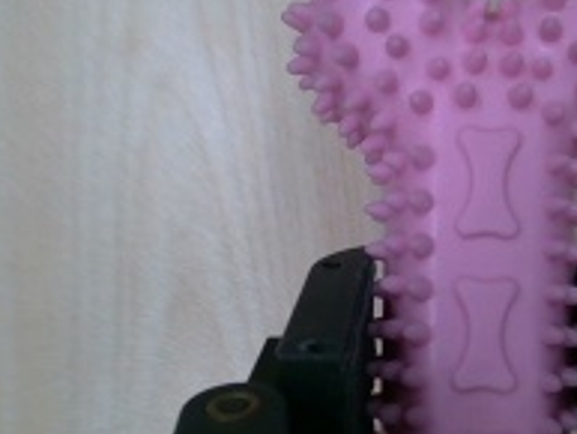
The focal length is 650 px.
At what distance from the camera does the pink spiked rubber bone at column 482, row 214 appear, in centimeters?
7.3cm
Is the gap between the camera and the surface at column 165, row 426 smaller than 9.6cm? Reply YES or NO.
NO
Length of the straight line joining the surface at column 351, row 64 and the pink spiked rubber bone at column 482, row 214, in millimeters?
25mm
